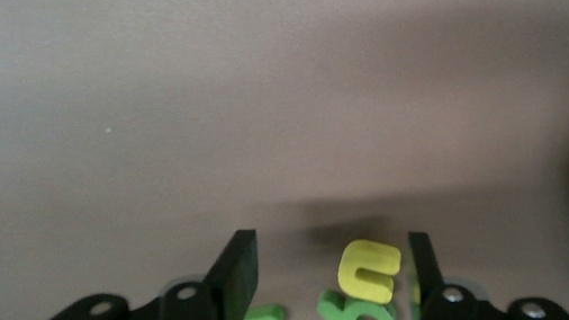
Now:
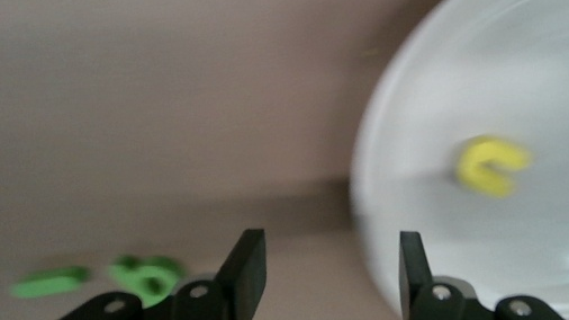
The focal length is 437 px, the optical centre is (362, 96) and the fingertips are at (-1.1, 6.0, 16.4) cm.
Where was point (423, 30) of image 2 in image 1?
out of view
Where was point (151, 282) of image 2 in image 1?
[359, 319]
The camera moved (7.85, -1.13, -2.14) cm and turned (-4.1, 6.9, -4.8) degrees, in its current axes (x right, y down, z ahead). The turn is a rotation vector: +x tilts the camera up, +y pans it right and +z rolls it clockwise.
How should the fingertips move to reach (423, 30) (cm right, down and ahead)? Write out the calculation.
In image 1: out of view, so can't triangulate
Depth ≈ 15.3 cm
Right of the camera = (x - centre x) · depth / focal length = (423 - 362) · 15.3 / 437 = 2.1 cm
Down from the camera = (y - centre y) · depth / focal length = (30 - 96) · 15.3 / 437 = -2.3 cm
From the fingertips = (right, down, depth) - fingertips = (2.1, -2.3, 15.3) - (-1.1, 6.0, 16.4) = (3.2, -8.3, -1.1) cm
Is that point where the fingertips would close? no
